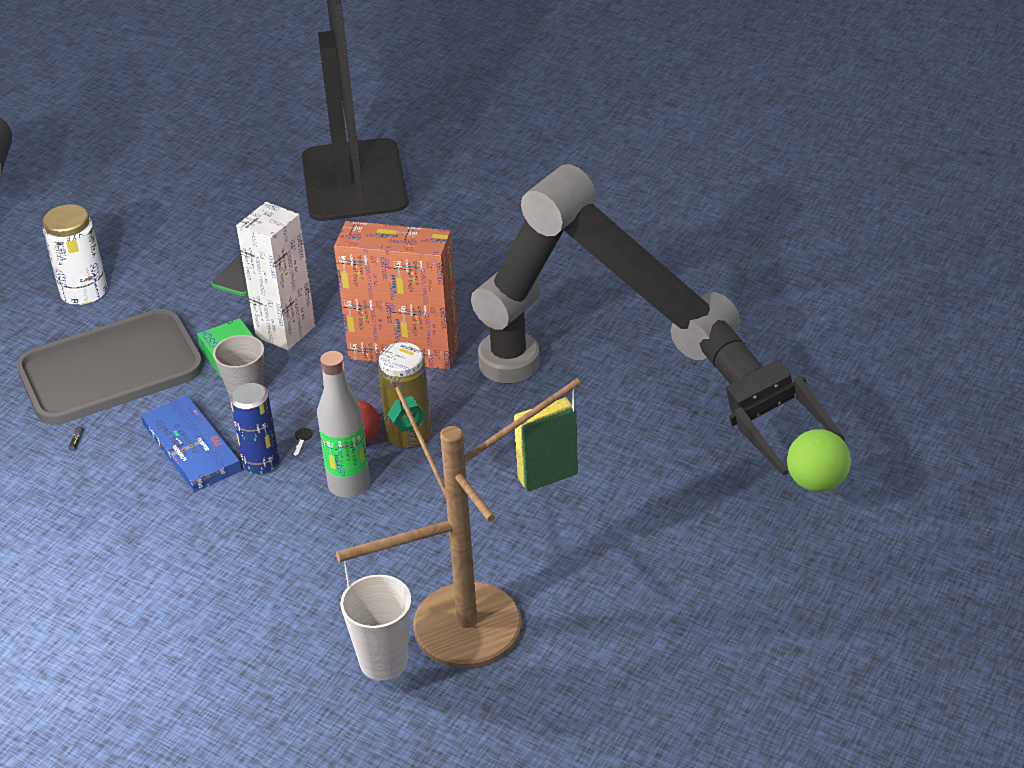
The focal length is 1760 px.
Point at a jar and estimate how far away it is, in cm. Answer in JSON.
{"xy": [74, 254], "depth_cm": 274.4}
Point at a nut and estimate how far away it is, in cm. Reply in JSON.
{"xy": [406, 421], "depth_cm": 226.2}
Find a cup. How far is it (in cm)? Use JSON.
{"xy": [240, 361], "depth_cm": 264.2}
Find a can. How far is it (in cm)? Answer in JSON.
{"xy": [254, 428], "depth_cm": 244.3}
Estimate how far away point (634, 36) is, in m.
3.381
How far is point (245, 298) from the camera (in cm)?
281.3
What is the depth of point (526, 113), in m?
3.191
